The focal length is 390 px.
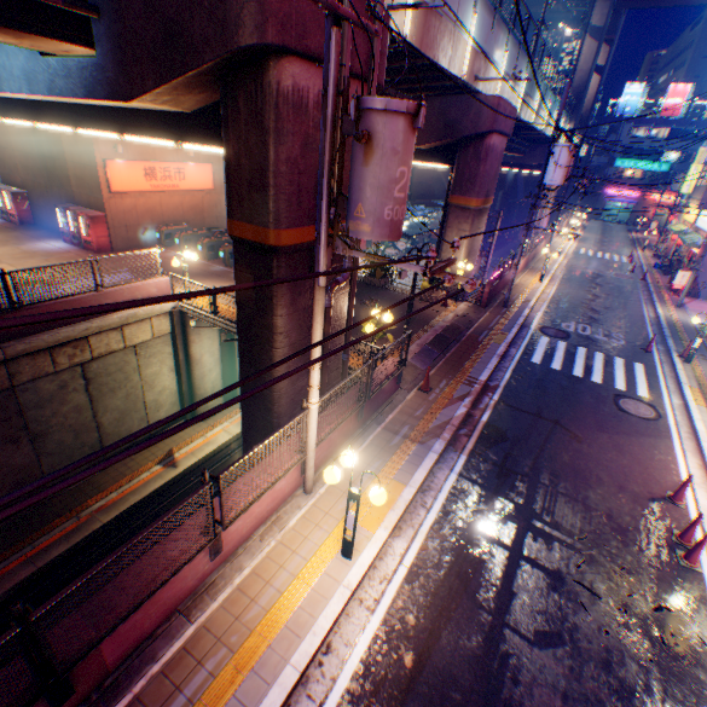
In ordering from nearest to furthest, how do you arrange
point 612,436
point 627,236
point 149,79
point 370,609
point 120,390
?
point 370,609 → point 149,79 → point 612,436 → point 120,390 → point 627,236

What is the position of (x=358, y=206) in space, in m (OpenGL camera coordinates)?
(0.07, 1.91, -4.95)

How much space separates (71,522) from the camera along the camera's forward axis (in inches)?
549

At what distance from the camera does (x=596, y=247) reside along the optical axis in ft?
137

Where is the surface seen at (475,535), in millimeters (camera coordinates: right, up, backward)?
(2536, -3775, -8041)

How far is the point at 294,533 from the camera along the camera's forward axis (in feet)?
24.6

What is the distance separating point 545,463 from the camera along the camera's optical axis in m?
10.2

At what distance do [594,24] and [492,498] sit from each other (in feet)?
161

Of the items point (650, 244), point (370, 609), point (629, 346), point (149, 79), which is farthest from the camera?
point (650, 244)

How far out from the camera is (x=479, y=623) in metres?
6.55

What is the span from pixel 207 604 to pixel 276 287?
5768mm

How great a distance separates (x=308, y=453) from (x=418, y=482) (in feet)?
9.23

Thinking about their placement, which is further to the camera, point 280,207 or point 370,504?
point 370,504

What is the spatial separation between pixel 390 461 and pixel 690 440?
9.62 m

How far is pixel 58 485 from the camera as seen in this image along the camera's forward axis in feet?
5.50

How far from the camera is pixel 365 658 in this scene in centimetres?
597

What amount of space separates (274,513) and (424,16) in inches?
530

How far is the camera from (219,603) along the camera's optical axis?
628cm

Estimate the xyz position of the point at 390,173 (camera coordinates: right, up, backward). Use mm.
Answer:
(463, 2216, -4703)

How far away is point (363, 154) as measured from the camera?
4.67 m

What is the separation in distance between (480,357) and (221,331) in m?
12.0

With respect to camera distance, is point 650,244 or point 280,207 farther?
point 650,244

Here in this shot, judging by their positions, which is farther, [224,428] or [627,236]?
[627,236]
